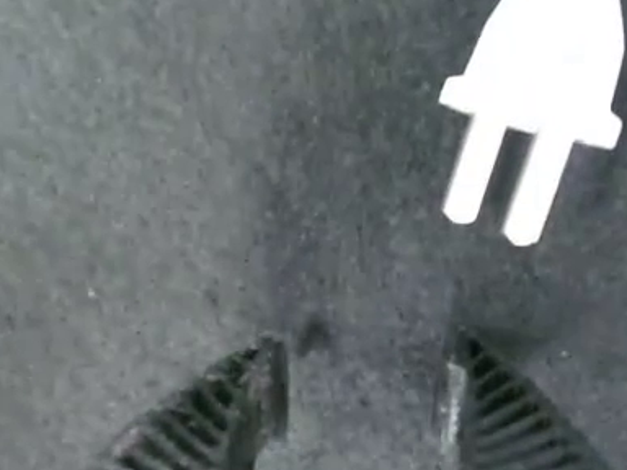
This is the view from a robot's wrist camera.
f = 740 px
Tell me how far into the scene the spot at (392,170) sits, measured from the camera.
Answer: approx. 110 mm
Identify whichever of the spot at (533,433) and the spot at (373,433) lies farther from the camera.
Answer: the spot at (373,433)
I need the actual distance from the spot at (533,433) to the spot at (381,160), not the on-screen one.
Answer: approx. 45 mm
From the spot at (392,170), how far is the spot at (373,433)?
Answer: approx. 45 mm
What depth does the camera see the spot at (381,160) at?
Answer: approx. 110 mm
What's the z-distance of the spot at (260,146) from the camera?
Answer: approx. 112 mm
